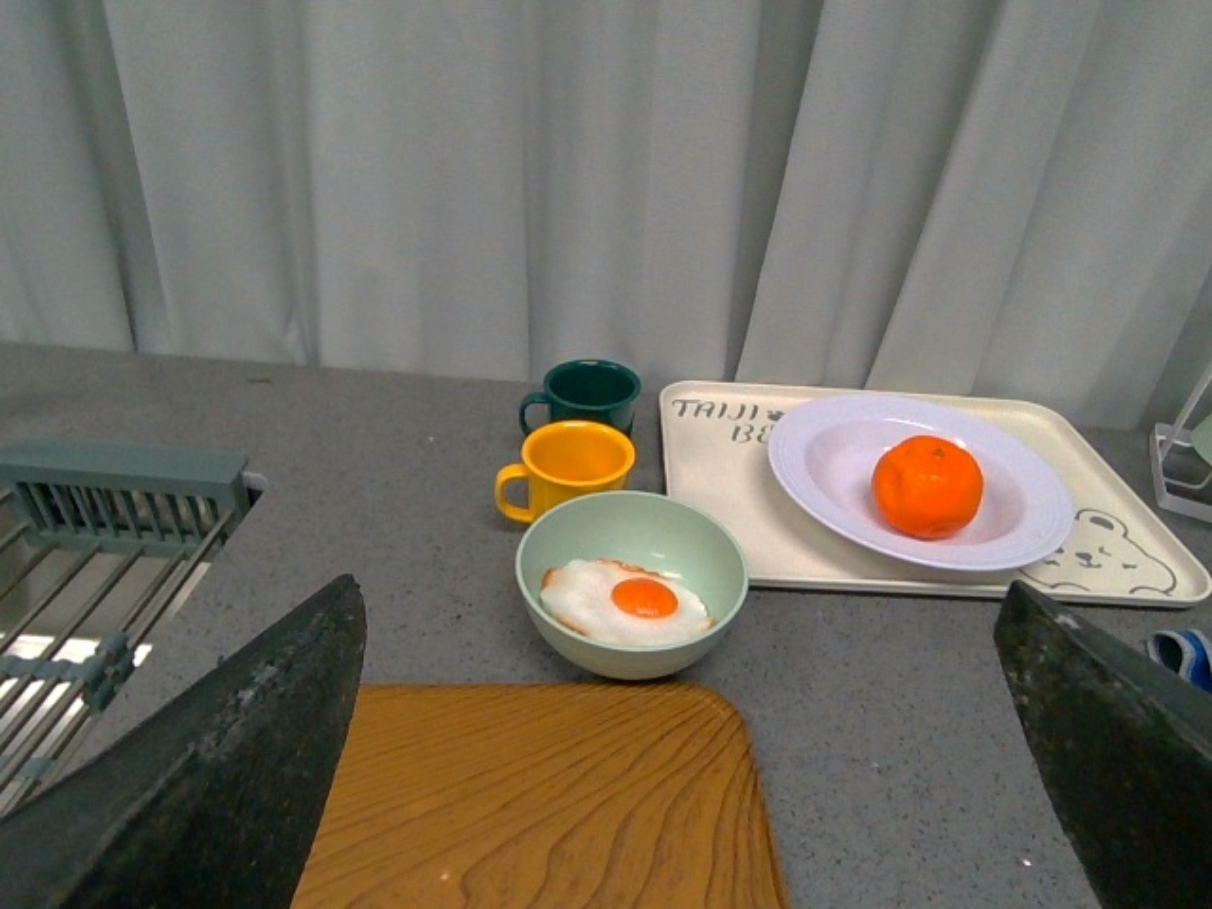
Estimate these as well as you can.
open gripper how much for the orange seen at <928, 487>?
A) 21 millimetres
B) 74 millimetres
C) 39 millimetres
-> B
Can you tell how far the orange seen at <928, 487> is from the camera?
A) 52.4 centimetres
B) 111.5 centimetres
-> A
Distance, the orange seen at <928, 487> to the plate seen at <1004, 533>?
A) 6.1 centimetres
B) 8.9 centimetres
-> B
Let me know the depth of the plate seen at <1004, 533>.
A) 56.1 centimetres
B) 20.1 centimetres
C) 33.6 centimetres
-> A
